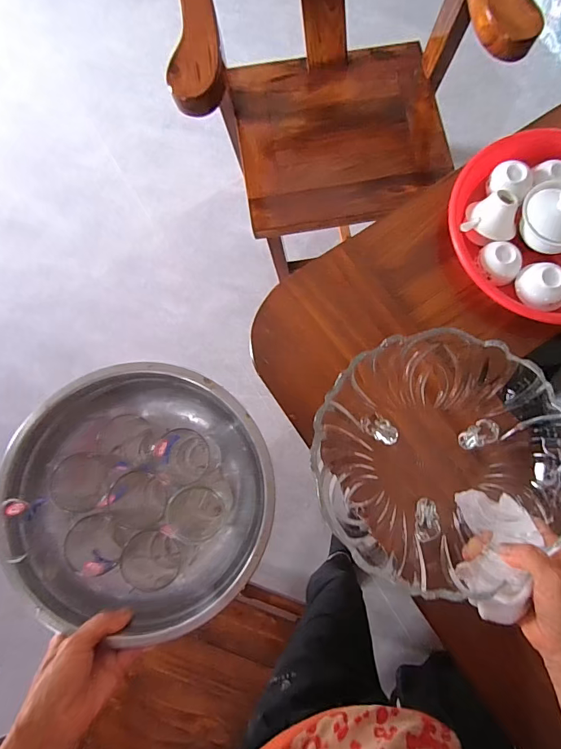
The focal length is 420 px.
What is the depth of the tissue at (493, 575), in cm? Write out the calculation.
Opposite edges: (504, 494), (505, 625)
Real size ≈ 12.3 cm
Apparent size = √((505 − 504)² + (625 − 494)²) = 131 px
Depth = focal length × real size ÷ apparent size = 420 × 12.3 ÷ 131 = 39.4 cm
